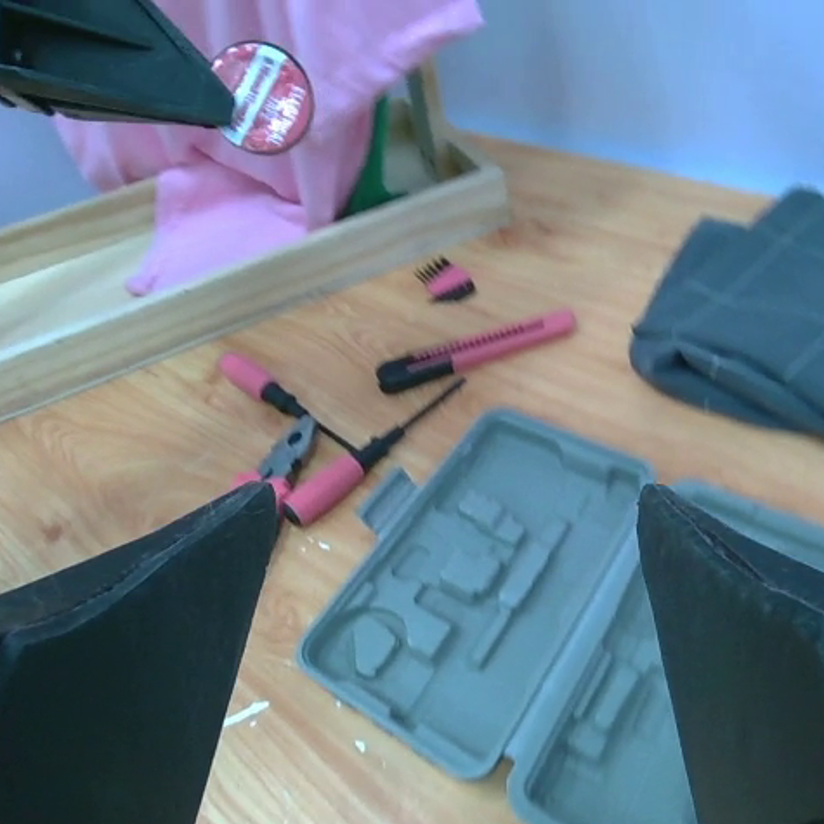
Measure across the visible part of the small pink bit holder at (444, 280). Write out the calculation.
Actual size: about 3.7 cm
Edges: (429, 293), (463, 269)
Size in pixels = sqrt((463 - 429)^2 + (293 - 269)^2) = 42 px
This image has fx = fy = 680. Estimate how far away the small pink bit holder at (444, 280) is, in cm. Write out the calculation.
Distance = focal length * actual size / size in pixels = 680 * 3.7 / 42 = 59.9 cm
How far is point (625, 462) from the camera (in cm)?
40.8
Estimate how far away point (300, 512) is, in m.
0.419
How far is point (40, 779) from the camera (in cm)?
7.2
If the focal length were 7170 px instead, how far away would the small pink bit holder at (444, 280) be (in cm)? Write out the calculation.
Distance = focal length * actual size / size in pixels = 7170 * 3.7 / 42 = 631.6 cm
